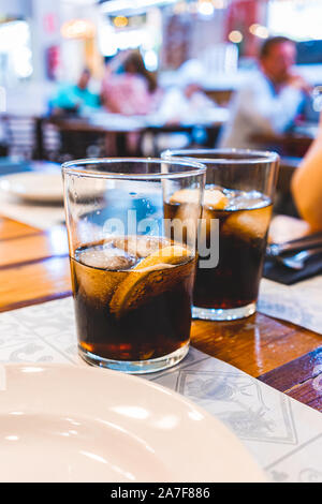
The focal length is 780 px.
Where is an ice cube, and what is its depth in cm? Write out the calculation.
Pixel: (106, 257)
Endpoints: (78, 255), (135, 261)
Apparent size = √((135 - 78)² + (261 - 255)²) = 57 px
Physical size ≈ 3.4 cm
Distance from the camera = focal length · physical size / apparent size = 780 · 3.4 / 57 = 46.5 cm
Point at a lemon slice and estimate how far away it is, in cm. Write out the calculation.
Pixel: (149, 278)
Endpoints: (110, 309), (187, 249)
Apparent size = √((187 - 110)² + (309 - 249)²) = 98 px
Physical size ≈ 5.6 cm
Distance from the camera = focal length · physical size / apparent size = 780 · 5.6 / 98 = 44.6 cm
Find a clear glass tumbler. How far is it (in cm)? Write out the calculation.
Pixel: (131, 260)
Endpoints: (129, 159), (135, 371)
Apparent size = √((135 - 129)² + (371 - 159)²) = 212 px
Physical size ≈ 12.4 cm
Distance from the camera = focal length · physical size / apparent size = 780 · 12.4 / 212 = 45.6 cm
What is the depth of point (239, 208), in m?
0.528
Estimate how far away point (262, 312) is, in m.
0.554
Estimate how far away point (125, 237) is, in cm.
45.2
